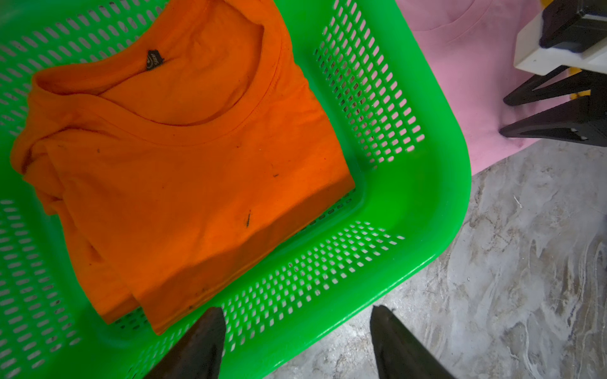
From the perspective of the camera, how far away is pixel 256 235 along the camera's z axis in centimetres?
20.2

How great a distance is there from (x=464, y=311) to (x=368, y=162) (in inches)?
7.87

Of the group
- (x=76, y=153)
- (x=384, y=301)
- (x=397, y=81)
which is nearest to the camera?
(x=397, y=81)

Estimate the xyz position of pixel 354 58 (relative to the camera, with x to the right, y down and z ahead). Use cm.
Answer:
(4.6, -10.8, 17.8)

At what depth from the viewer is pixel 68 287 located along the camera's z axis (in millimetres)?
196

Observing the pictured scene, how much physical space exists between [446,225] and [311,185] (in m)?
0.113

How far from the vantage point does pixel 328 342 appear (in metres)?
0.226

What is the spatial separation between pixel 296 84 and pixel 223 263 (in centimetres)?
17.2

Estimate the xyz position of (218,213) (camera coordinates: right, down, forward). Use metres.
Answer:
(-0.075, 0.016, 0.195)

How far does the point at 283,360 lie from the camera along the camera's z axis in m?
0.131

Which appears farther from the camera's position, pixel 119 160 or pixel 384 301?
pixel 384 301

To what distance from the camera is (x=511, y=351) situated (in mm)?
246

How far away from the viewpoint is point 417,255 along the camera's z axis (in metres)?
0.148

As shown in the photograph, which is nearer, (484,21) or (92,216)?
(92,216)

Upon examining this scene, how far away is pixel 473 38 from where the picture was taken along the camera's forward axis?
0.793 ft

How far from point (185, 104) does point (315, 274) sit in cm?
18.1

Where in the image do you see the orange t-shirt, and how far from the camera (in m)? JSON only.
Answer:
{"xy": [183, 164], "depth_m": 0.195}

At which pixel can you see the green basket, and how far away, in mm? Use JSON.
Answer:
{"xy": [426, 183], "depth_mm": 164}

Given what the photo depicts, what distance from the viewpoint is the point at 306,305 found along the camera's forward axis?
14.5cm
